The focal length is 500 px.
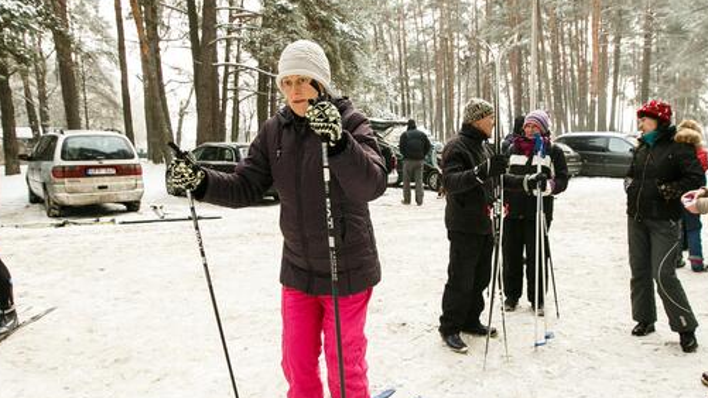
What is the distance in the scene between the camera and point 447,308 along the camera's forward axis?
4.09m

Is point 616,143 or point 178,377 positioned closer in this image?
point 178,377

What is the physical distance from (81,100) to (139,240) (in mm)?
37200

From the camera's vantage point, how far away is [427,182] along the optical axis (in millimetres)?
15295

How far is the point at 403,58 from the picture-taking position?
34439 millimetres

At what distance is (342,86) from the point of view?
15251 mm

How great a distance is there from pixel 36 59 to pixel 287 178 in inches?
518

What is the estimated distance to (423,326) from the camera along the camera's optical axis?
4513 millimetres

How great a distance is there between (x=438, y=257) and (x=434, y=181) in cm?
768

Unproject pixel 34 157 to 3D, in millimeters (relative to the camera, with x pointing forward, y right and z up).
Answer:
(11157, -7054, 892)

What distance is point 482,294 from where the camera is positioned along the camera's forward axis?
4472mm

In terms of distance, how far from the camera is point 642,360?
3.73m

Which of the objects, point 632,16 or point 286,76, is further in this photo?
point 632,16

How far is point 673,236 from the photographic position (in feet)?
12.8

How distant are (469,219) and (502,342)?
1182mm

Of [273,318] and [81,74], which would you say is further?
[81,74]

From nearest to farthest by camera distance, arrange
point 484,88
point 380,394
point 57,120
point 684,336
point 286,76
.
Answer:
point 286,76 < point 380,394 < point 684,336 < point 484,88 < point 57,120

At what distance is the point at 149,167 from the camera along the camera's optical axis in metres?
19.5

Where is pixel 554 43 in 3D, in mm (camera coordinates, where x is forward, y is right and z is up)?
(28784, 11576, 8912)

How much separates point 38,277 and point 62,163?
4405mm

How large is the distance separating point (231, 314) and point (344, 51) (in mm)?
11529

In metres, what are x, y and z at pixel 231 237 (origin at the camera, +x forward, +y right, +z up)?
(8.60, -2.12, -0.69)

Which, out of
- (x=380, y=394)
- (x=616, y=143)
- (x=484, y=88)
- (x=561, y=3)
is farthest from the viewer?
(x=484, y=88)
